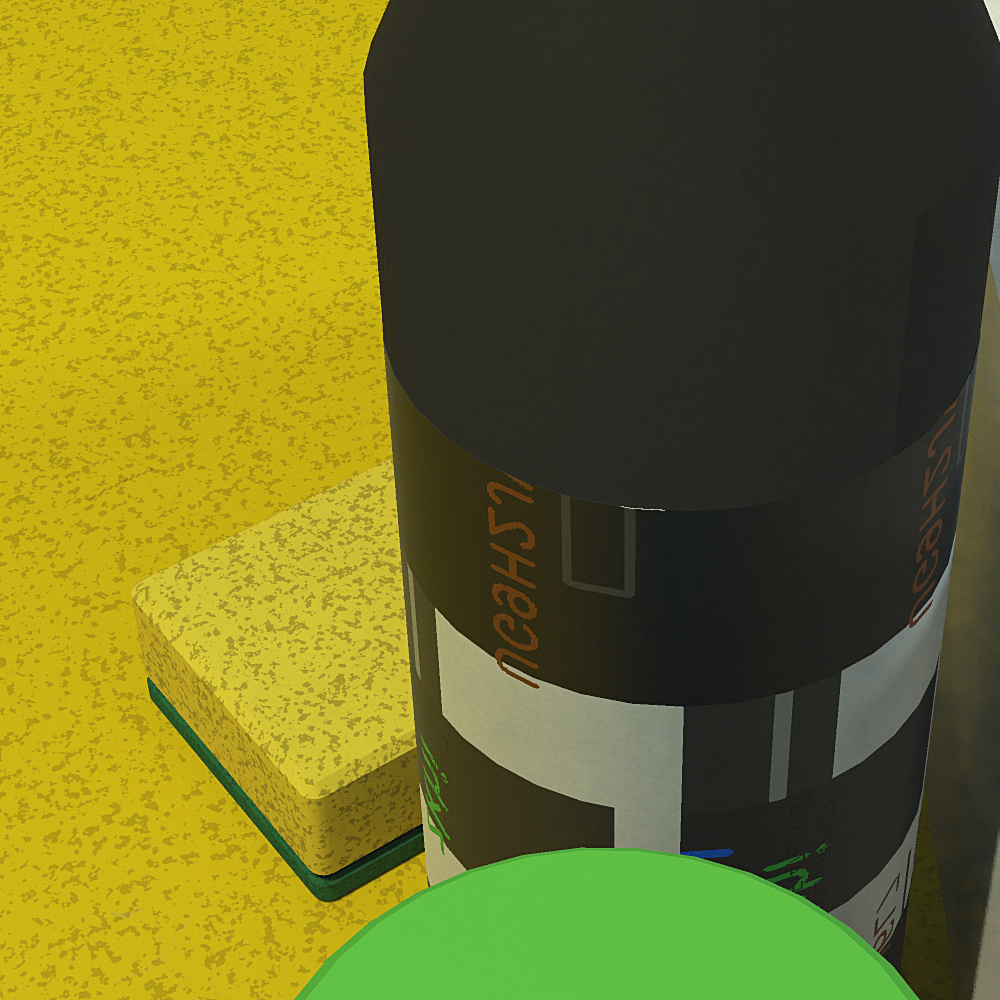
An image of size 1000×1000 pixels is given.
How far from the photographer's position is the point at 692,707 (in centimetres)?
32.4

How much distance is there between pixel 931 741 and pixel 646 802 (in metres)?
0.128

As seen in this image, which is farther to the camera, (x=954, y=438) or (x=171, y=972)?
(x=171, y=972)

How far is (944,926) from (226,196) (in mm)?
256

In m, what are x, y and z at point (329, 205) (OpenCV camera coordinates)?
(-0.039, -0.068, 0.595)

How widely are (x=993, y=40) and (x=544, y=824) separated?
12.1 centimetres

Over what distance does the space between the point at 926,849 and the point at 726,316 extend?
0.646ft

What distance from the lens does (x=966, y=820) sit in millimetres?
416

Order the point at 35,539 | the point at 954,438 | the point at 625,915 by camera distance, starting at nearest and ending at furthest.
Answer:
the point at 625,915, the point at 954,438, the point at 35,539

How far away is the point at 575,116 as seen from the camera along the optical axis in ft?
0.896

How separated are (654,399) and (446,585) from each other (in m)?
0.053

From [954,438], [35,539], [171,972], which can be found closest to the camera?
[954,438]

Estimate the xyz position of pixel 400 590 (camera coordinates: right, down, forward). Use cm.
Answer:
(-1.8, 1.6, 46.1)

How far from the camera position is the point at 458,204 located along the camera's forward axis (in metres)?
0.284

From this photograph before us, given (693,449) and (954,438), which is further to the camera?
(954,438)

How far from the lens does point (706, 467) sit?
0.296 metres

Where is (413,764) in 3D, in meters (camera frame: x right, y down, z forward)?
(-0.015, 0.045, 0.439)

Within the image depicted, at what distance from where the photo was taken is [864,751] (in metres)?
0.343

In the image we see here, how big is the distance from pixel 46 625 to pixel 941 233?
0.848 feet

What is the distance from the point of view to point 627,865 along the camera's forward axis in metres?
0.277

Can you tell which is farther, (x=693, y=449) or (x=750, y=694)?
(x=750, y=694)

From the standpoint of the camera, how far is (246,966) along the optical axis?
0.439m

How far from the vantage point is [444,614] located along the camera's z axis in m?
0.336
